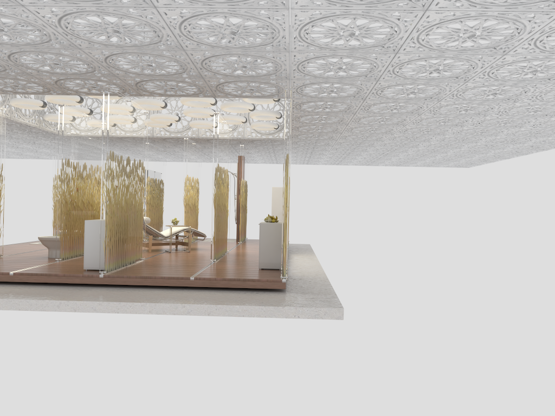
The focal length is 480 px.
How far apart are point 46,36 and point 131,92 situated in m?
2.55

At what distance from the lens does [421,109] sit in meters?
8.59

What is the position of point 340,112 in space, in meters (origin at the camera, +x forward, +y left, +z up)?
(9.04, -1.18, 1.80)

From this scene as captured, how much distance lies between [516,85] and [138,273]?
6.01 m

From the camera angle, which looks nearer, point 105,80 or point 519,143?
point 105,80

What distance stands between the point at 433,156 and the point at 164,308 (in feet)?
41.3

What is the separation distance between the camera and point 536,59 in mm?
5662

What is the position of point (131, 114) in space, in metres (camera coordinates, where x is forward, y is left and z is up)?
(7.55, 2.29, 1.48)

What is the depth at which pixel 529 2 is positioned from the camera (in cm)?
415

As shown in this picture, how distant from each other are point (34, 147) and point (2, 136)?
8429 millimetres

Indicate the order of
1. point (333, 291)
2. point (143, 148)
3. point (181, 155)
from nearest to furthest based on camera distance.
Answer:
1. point (333, 291)
2. point (143, 148)
3. point (181, 155)

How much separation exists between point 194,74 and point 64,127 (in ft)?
9.10

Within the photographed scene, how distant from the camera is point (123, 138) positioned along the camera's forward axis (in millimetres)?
7185

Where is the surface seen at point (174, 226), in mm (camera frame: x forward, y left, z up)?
(9856, 2106, -383)

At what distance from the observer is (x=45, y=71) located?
666cm

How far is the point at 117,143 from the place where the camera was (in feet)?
22.8

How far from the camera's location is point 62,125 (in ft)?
26.0

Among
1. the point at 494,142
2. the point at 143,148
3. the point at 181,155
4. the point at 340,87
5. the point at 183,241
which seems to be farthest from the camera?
the point at 181,155

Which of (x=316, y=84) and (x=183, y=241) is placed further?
(x=183, y=241)

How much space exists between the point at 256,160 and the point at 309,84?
38.9ft

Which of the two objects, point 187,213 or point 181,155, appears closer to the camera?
point 187,213

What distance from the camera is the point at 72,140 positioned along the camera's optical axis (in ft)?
27.2

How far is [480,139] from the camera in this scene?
1206cm
